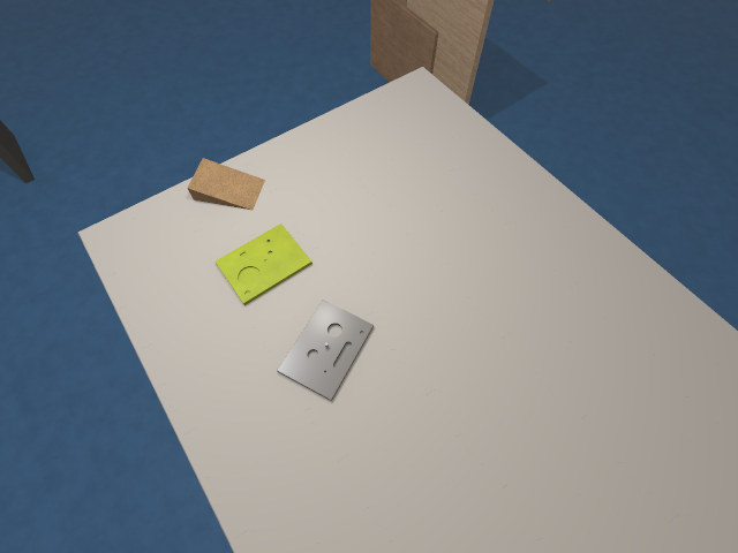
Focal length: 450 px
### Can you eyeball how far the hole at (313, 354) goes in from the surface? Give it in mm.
Roughly 8 mm.

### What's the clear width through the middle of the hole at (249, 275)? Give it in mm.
Roughly 47 mm.

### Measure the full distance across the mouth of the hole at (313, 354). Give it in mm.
Roughly 22 mm.

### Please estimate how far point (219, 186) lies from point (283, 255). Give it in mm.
Roughly 240 mm.

